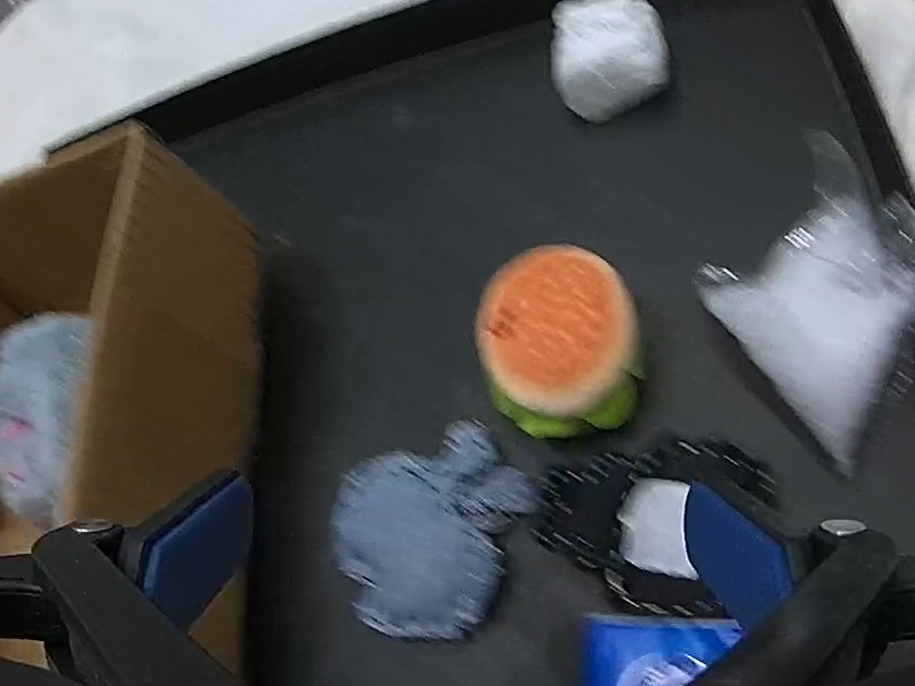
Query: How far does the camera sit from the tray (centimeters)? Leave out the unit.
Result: 35.0
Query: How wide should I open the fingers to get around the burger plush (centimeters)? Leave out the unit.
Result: 5.2
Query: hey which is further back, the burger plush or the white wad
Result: white wad
